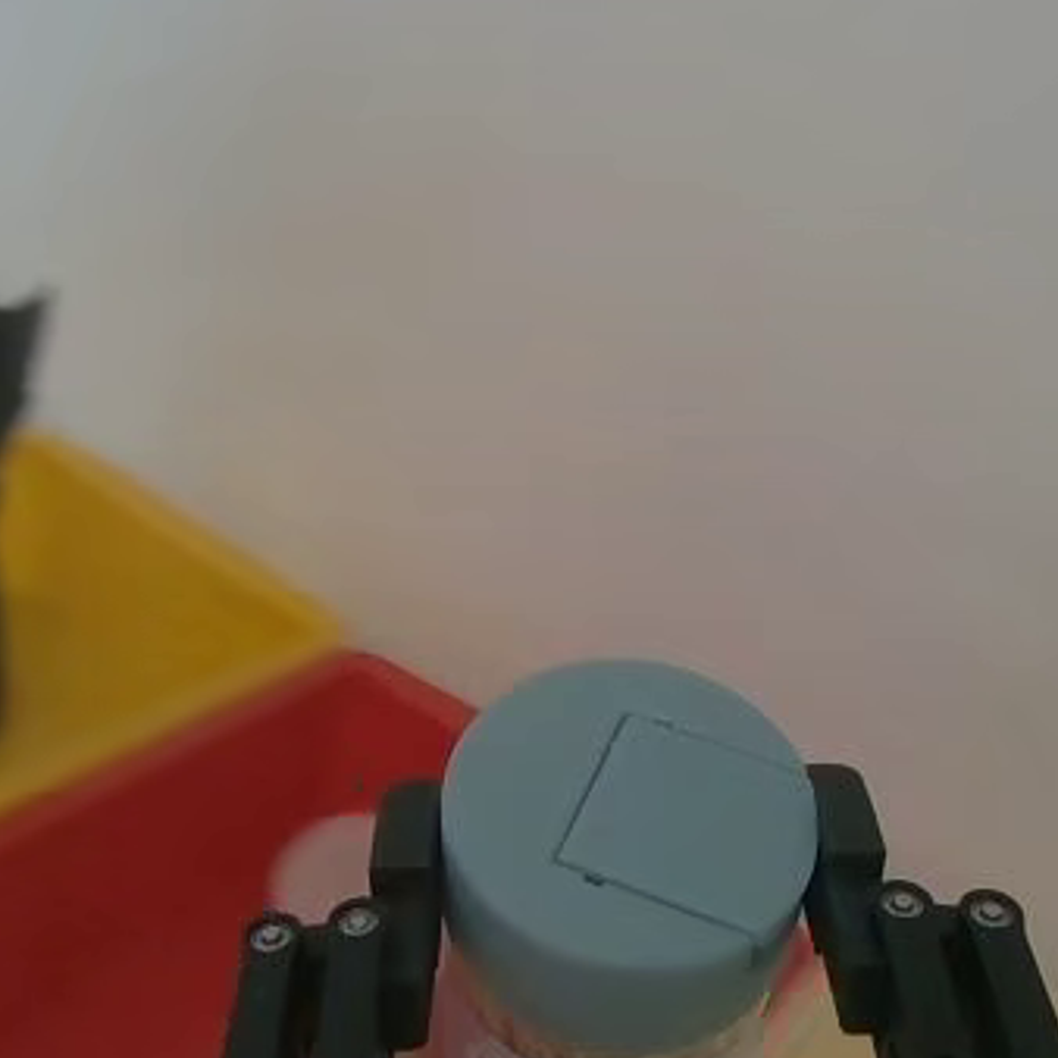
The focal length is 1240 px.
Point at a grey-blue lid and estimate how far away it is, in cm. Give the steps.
Position in the image: (630, 809)
Endpoints: (629, 662), (629, 1050)
Apparent size = 1050 - 662 = 388 px
Actual size ≈ 5.0 cm
Distance = focal length × actual size / apparent size = 1240 × 5.0 / 388 = 16.0 cm
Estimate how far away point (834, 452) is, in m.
0.344
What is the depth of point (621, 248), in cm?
37.1
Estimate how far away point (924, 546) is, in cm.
33.4
